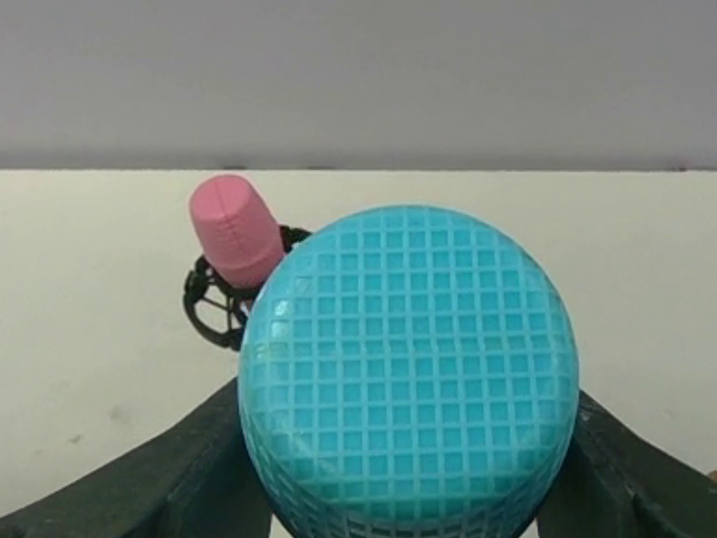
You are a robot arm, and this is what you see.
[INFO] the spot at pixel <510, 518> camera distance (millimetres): 97
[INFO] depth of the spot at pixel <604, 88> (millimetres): 679
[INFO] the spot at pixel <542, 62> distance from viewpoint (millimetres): 664
